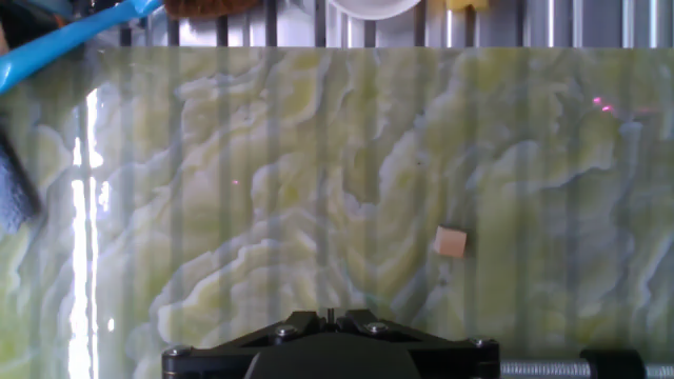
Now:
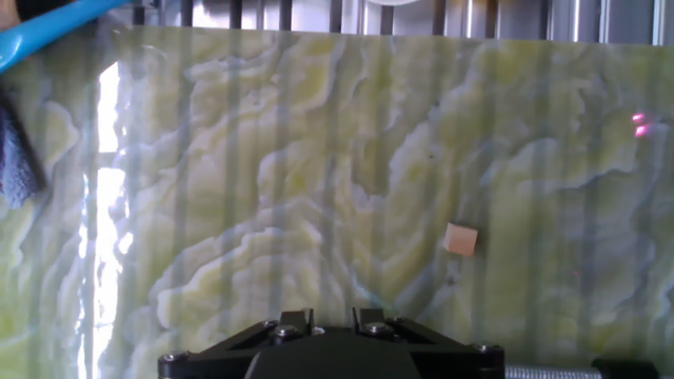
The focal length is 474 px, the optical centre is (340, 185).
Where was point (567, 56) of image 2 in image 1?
[543, 61]
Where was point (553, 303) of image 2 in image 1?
[541, 298]
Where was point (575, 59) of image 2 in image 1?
[551, 64]
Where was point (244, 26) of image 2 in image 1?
[231, 44]
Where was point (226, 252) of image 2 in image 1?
[224, 265]
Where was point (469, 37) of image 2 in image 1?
[449, 47]
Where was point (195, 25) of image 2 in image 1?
[182, 44]
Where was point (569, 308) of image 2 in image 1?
[556, 303]
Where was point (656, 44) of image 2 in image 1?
[627, 47]
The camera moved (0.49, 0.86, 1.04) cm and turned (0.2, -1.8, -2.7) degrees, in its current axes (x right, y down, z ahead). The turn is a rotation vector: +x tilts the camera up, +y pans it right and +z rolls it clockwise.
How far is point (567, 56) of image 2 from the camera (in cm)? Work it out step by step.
Same point in image 1: (543, 61)
Lens distortion: small
With the camera's turn undone = (543, 61) rotated by (-0.2, 1.8, 2.7) degrees = (566, 71)
Shift in y = 71 − 56 = 15 px
Pixels from centre = 71 − 185 = -114 px
Depth = (focal length × move down − pixels from centre × move ahead) / shift = (474 × 0.86 − (-114) × 1.04) / 15 = (407.64 − (-118.56)) / 15 = 526.2 / 15 = 35.1 cm
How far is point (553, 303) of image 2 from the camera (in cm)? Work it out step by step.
Same point in image 1: (541, 298)
Lens distortion: small
With the camera's turn undone = (541, 298) rotated by (-0.2, 1.8, 2.7) degrees = (553, 311)
Shift in y = 311 − 303 = 8 px, too small to triangulate
Depth ≈ 34.8 cm
